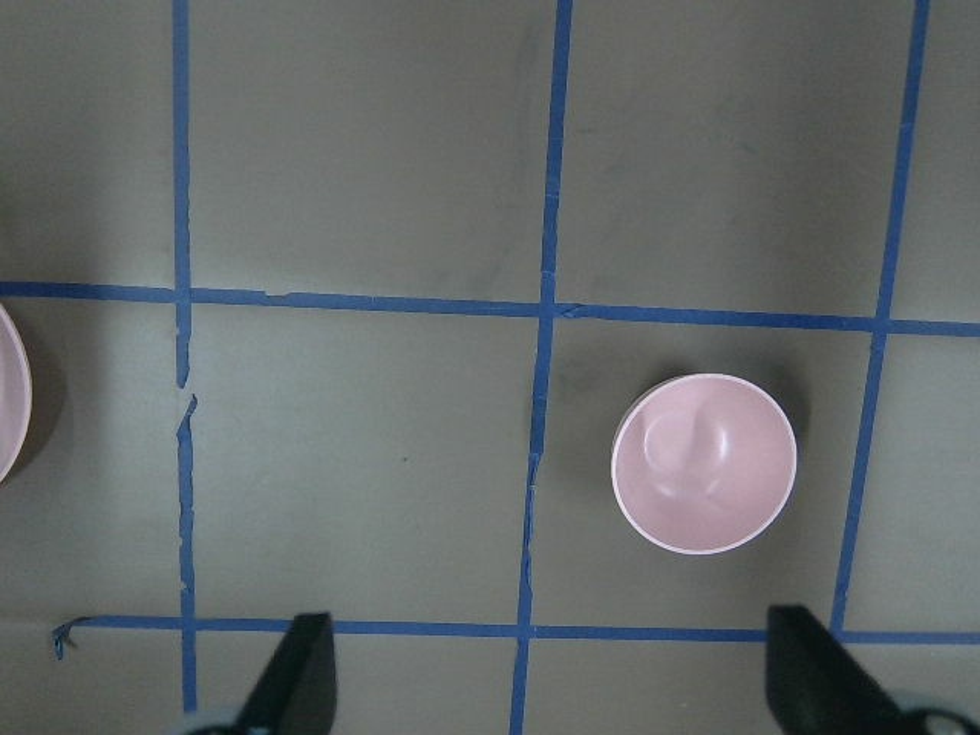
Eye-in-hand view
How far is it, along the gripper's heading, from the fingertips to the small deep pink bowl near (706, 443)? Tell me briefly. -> About 33.4 centimetres.
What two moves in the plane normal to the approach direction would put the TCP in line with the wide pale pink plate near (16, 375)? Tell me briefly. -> Approximately 32.0 centimetres to the left and 2.3 centimetres up.
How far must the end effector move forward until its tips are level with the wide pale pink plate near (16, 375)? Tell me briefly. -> Still 29.3 centimetres.
